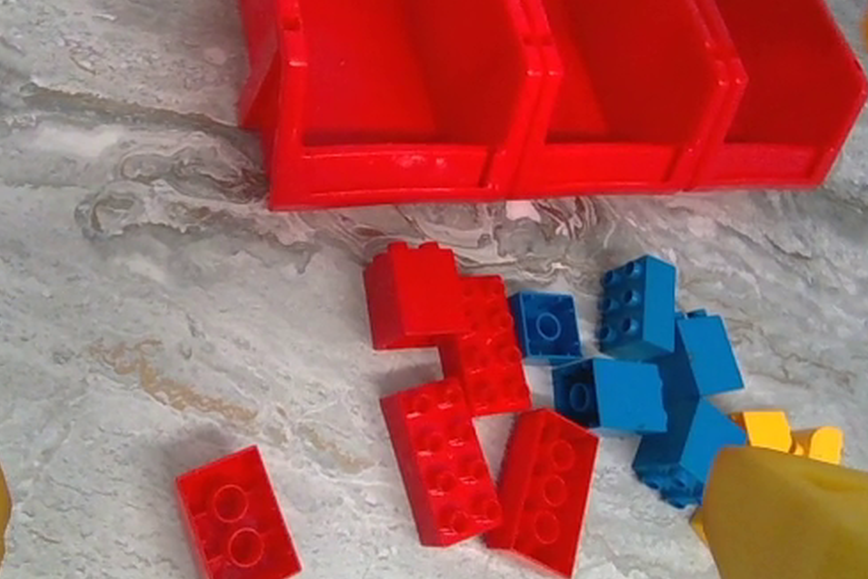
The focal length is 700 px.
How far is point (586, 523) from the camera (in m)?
0.324
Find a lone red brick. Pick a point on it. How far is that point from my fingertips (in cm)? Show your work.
Where the fingertips would meet: pixel (351, 490), depth ≈ 9.3 cm
Lone red brick: pixel (236, 526), depth ≈ 25.1 cm
Ahead = object depth − fingertip depth = 25.1 − 9.3 = 15.8 cm
Right of the fingertips ≈ -3.9 cm
Down from the fingertips ≈ 7.3 cm
Straight-line distance = √(ahead² + right² + down²) = √(15.8² + (-3.9)² + 7.3²) = 17.8 cm
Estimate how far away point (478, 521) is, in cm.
28.5
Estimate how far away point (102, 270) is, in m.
0.286
